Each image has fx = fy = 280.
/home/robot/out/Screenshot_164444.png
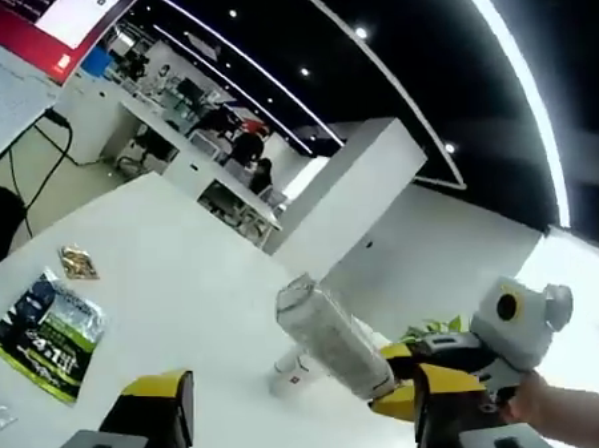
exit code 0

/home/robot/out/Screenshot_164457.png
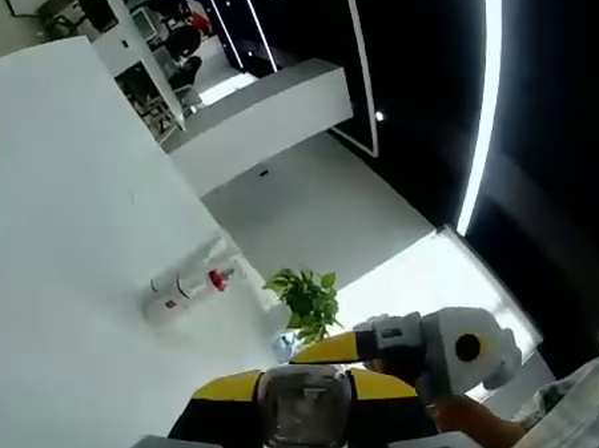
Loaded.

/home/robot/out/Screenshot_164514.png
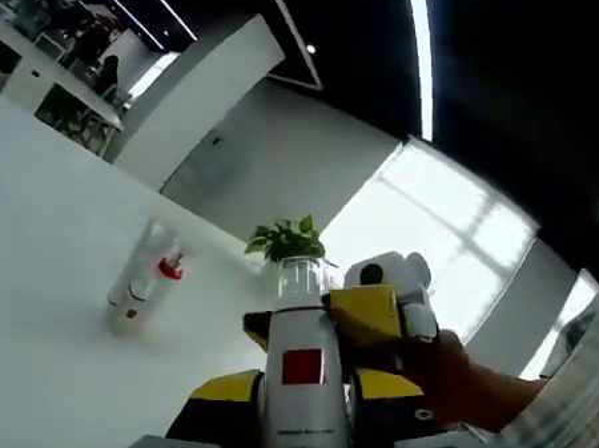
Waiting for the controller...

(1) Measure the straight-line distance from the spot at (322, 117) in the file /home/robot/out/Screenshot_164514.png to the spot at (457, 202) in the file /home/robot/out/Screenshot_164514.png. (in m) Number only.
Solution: 1.87
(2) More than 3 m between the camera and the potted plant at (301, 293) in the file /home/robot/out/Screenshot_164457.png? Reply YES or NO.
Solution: NO
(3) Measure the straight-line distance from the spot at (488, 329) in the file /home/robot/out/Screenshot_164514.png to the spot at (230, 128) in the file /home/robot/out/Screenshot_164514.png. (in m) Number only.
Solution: 3.87
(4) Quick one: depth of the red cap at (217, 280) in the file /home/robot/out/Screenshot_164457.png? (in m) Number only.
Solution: 0.44
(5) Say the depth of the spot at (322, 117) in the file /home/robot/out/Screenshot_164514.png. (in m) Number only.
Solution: 3.30
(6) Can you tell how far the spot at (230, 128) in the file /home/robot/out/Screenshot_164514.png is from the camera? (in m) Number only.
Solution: 3.65
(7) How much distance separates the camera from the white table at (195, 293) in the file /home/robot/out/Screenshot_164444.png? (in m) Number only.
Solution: 0.54
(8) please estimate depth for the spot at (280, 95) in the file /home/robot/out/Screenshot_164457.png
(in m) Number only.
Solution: 2.70
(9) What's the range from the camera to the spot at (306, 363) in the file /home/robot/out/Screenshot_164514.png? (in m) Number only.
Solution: 0.09
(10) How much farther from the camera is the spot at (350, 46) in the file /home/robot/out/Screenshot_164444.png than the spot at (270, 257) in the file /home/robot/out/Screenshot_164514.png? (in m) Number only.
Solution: 1.61
